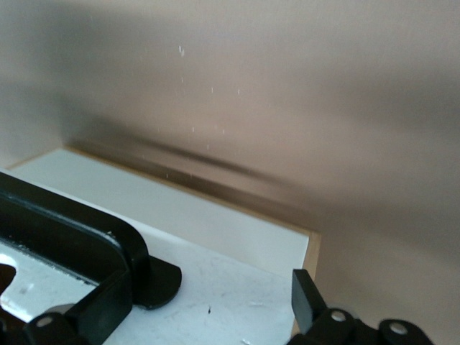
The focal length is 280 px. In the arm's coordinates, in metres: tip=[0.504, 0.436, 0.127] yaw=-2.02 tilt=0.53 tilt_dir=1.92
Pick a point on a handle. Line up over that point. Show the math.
Handle: pixel (65, 230)
Spot straight below the gripper: (268, 178)
Offset right in the image: about -0.084 m
Offset up in the image: about 0.025 m (measured parallel to the ground, though from here the point appears below the landing spot)
Image right, in the arm's axes = (cos(yaw), sin(yaw)) = (cos(-2.02), sin(-2.02)) = (-0.434, -0.901)
Image up, in the arm's axes = (-sin(yaw), cos(yaw)) = (0.901, -0.434)
Move = offset right * image right + offset up * image up = -0.084 * (-0.434, -0.901) + 0.025 * (0.901, -0.434) = (0.059, 0.065) m
Goal = tip + move = (0.504, 0.436) + (0.059, 0.065) = (0.563, 0.501) m
Length of the move = sqrt(0.059^2 + 0.065^2) = 0.088 m
Lined up before the move (within 0.02 m)? 0.088 >= 0.02, so no
